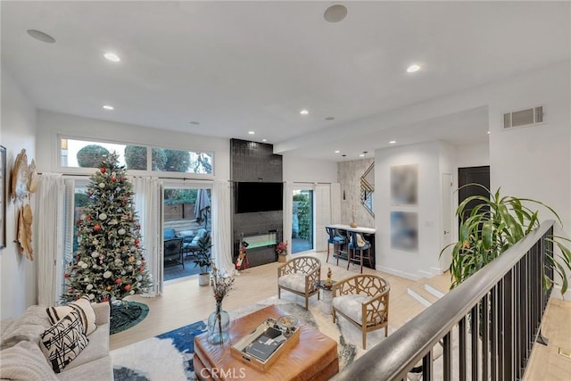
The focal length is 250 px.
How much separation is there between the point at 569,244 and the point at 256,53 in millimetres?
3559

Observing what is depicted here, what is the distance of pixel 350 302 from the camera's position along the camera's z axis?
3.16 meters

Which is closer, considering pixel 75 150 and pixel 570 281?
pixel 570 281

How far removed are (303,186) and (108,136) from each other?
15.2 ft

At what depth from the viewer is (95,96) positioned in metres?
3.22

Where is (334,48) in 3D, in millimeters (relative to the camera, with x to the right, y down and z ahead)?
(432, -1261, 2201)

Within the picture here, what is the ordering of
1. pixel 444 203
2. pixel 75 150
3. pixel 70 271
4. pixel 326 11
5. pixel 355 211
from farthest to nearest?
pixel 355 211 → pixel 444 203 → pixel 75 150 → pixel 70 271 → pixel 326 11

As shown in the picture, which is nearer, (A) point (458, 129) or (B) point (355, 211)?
(A) point (458, 129)

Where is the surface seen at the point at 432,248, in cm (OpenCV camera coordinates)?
(286, 113, 482)

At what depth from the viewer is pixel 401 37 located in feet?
6.70

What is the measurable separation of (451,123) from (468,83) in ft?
2.80

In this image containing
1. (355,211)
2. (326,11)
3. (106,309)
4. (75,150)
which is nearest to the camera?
(326,11)

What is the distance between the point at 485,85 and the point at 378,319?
3.00 meters

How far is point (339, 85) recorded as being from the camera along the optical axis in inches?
114

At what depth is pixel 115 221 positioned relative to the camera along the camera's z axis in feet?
11.3

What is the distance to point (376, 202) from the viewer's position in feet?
18.8

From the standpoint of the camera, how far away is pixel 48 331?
6.75ft

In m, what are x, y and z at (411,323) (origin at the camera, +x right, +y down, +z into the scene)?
(0.30, 0.31, 0.59)

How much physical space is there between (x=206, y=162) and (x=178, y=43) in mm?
3475

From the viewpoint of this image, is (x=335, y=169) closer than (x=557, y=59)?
No

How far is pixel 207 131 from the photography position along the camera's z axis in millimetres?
4977

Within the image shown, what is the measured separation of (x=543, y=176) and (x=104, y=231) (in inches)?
207

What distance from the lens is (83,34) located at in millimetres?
1998
